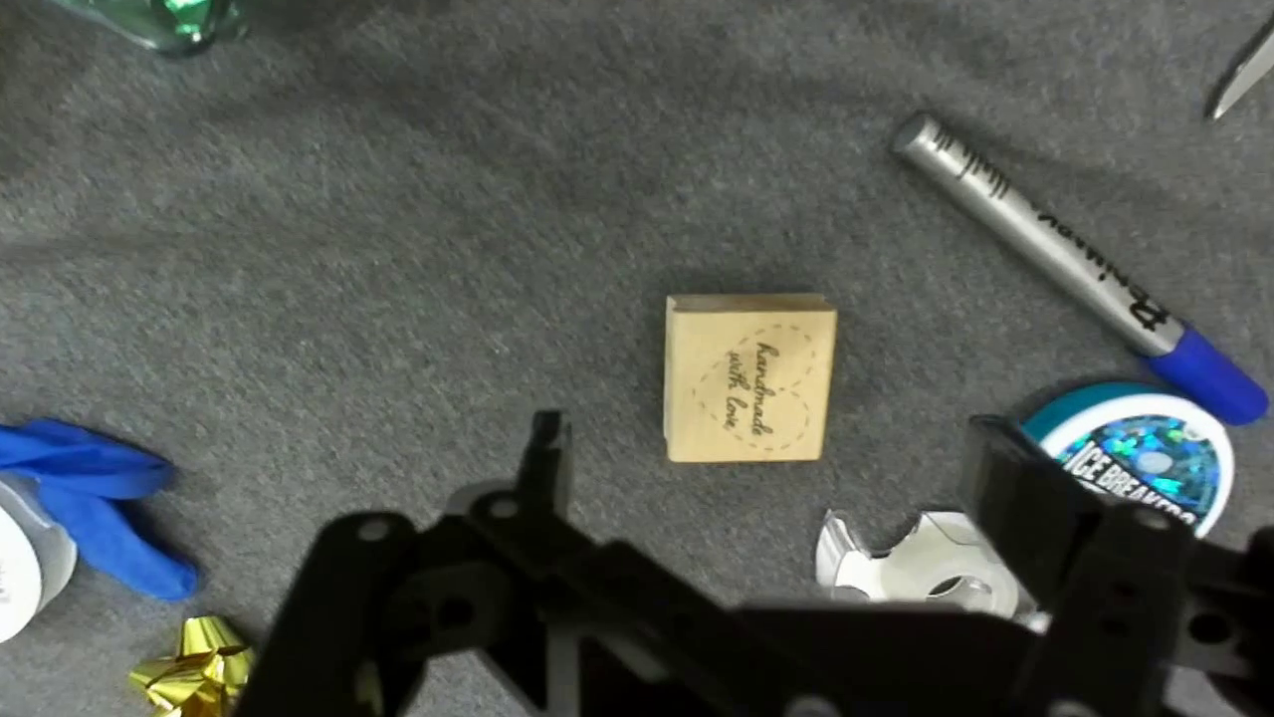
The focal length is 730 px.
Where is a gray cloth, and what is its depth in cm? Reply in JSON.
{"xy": [428, 269], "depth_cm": 23.7}
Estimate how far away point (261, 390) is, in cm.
25.0
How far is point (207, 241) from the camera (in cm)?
23.0
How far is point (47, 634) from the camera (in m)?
0.285
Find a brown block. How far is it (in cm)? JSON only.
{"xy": [752, 389], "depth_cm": 22.9}
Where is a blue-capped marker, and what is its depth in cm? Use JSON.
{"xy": [1083, 267], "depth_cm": 23.0}
